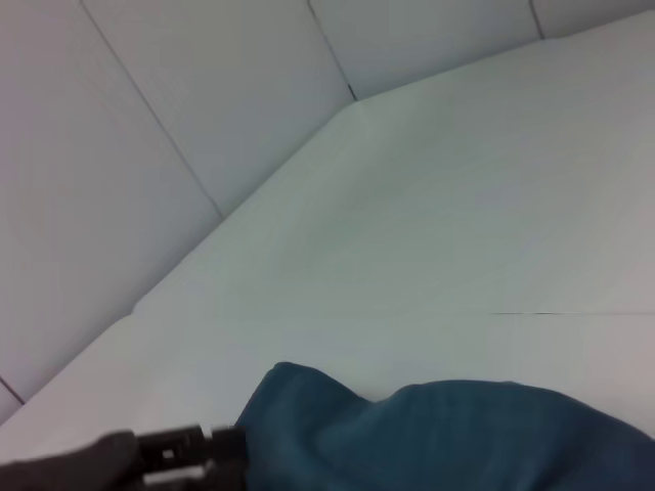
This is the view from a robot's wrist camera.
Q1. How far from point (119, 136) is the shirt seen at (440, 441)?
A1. approx. 0.679 meters

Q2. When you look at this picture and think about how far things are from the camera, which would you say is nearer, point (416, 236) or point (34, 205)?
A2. point (416, 236)

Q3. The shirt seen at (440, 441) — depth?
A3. approx. 0.355 meters

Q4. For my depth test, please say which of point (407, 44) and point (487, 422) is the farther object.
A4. point (407, 44)

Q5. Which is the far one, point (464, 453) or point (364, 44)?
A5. point (364, 44)

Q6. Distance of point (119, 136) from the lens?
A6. approx. 0.868 meters

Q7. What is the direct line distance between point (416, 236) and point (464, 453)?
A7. approx. 0.290 meters

